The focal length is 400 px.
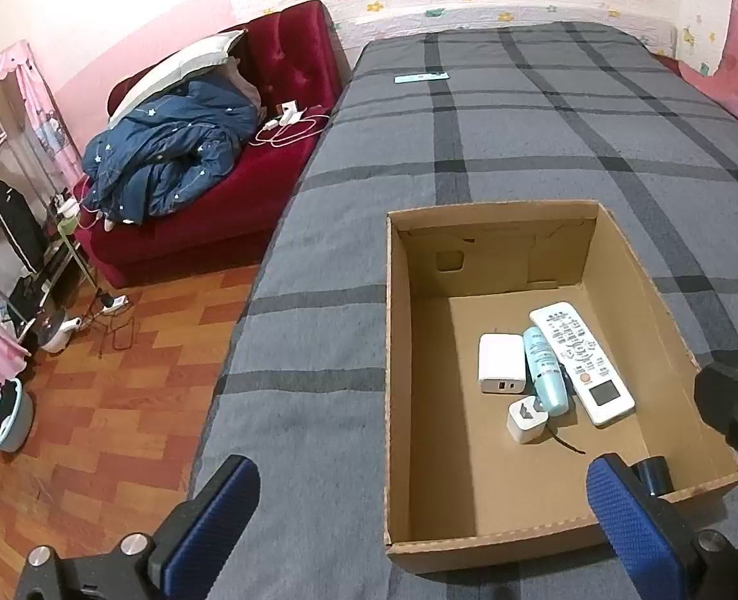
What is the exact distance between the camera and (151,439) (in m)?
1.14

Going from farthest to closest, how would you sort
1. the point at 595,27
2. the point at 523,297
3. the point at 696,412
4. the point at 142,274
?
the point at 142,274
the point at 595,27
the point at 523,297
the point at 696,412

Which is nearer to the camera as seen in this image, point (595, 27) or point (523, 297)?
point (523, 297)

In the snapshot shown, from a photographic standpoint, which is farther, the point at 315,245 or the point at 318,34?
the point at 318,34

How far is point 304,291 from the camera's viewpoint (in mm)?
501

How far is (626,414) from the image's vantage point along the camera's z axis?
11.53 inches

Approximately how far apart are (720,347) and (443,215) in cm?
34.4

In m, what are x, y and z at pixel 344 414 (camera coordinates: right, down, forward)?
(-0.024, 0.107, 0.362)

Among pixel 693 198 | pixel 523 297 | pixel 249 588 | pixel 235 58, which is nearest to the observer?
pixel 249 588

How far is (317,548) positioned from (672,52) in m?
2.30

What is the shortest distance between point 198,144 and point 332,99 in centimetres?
62.9

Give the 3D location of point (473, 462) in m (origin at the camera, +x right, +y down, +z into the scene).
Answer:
(0.085, 0.136, 0.302)

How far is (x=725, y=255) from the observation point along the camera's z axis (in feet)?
1.27

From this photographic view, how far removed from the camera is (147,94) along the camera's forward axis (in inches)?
49.41

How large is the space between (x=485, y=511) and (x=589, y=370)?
16.0cm

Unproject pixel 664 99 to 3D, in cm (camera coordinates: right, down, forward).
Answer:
(78.6, -60.0, 77.0)

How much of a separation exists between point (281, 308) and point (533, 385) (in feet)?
1.02

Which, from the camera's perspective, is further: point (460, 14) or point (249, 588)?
point (460, 14)

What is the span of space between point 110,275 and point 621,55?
95.91 inches

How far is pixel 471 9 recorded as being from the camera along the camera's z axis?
1.37m

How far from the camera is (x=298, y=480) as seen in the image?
0.32 meters

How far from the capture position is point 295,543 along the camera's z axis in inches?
11.01

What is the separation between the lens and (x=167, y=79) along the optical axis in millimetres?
1245
